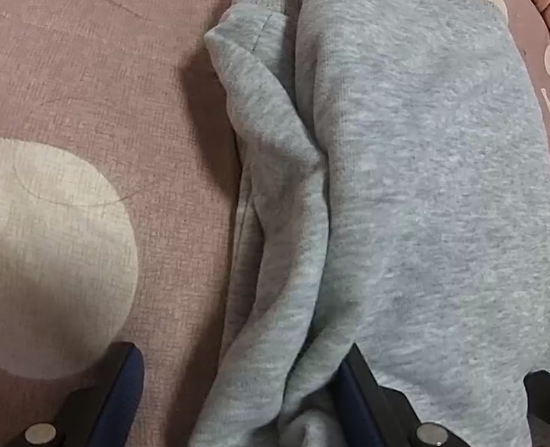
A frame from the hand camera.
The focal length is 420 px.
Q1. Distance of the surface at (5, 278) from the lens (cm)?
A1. ~9.2 centimeters.

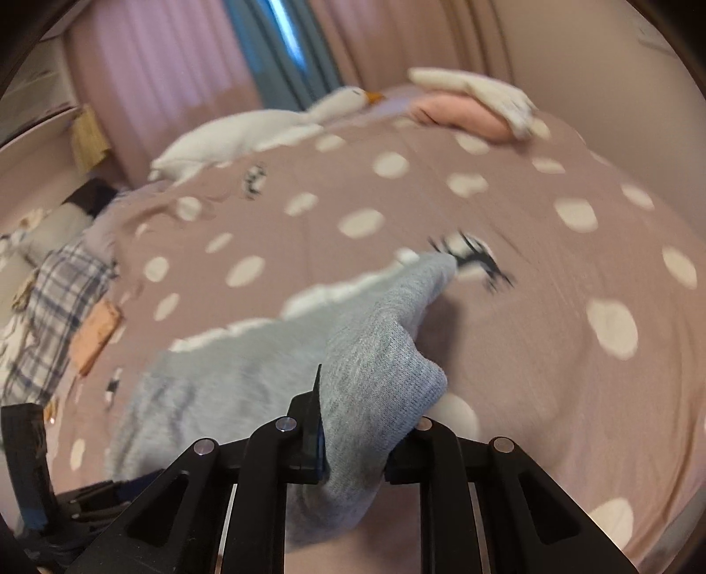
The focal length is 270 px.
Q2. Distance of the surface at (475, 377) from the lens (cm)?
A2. ~19.5 centimeters.

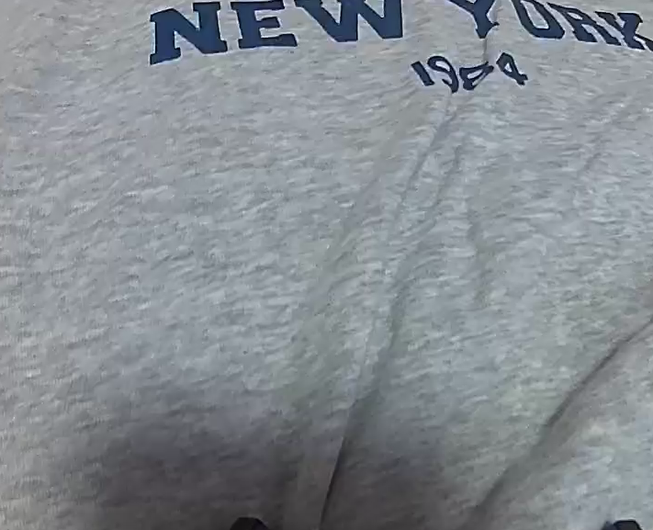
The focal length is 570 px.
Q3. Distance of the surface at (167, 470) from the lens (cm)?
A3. ~10.7 centimeters.

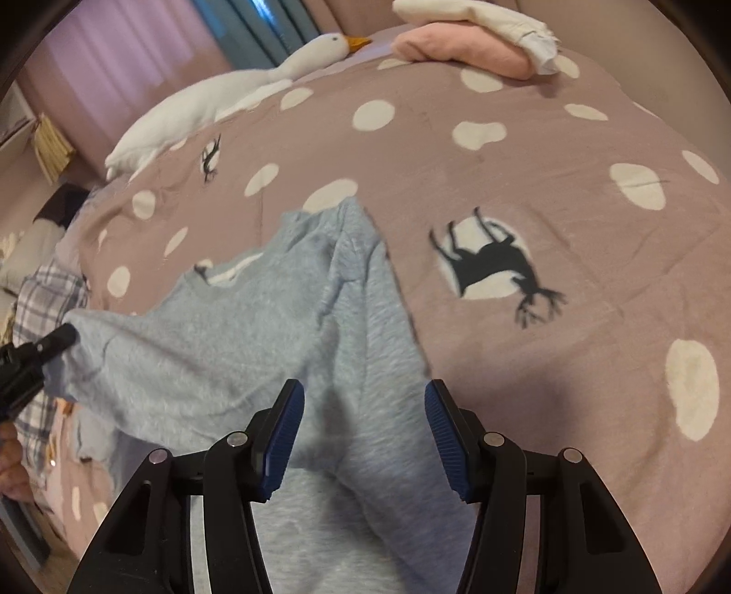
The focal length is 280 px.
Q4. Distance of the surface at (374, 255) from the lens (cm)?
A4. ~20.7 centimeters.

